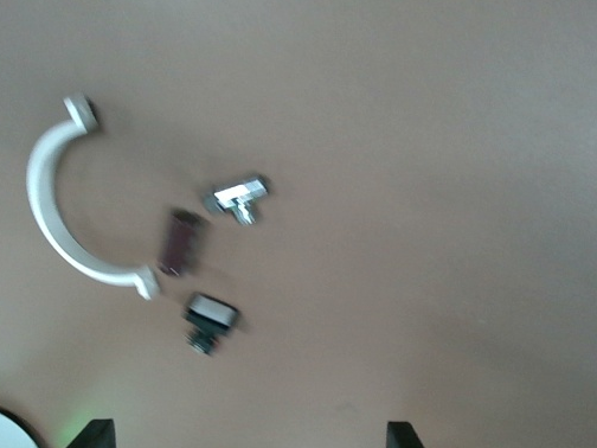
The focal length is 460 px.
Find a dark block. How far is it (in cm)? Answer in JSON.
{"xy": [179, 240], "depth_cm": 44.0}
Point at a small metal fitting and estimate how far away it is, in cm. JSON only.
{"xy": [238, 197], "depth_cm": 41.3}
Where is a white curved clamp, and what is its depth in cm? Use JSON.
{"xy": [44, 198], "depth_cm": 45.7}
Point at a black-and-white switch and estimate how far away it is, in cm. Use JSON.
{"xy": [211, 319], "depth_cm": 46.4}
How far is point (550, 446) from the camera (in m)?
0.490
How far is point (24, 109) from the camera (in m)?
0.437
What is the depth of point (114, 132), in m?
0.430
